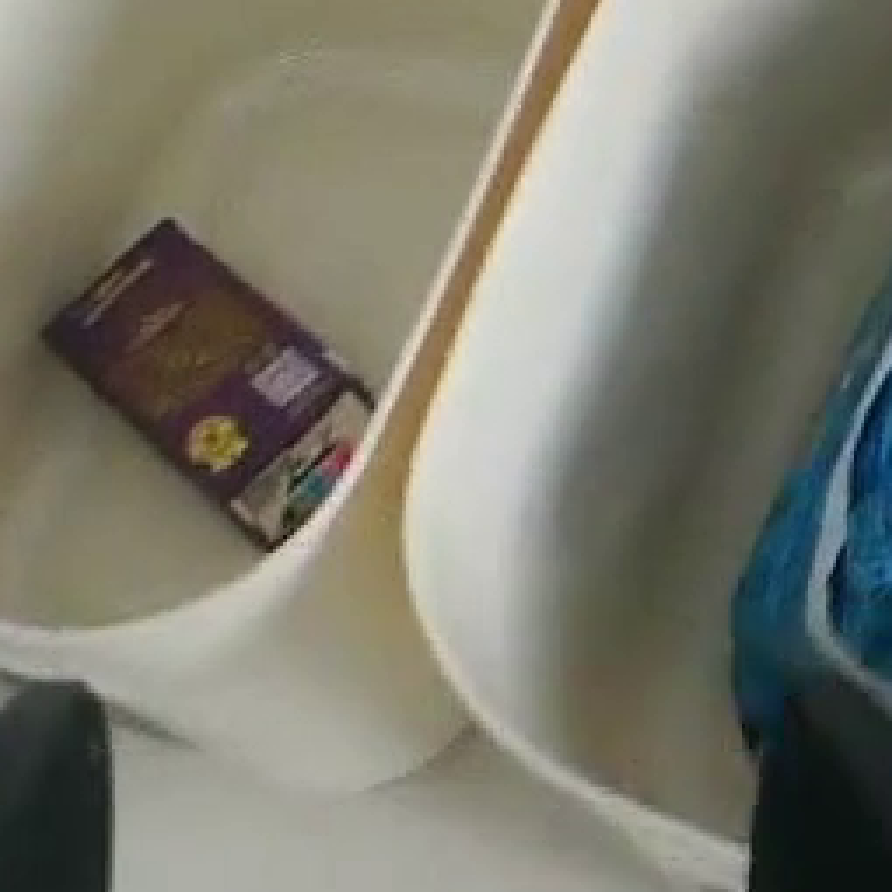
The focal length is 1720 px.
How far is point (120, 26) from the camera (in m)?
0.474
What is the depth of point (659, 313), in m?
0.368
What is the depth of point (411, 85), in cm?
51.6
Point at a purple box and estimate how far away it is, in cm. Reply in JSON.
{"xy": [194, 358], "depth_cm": 46.4}
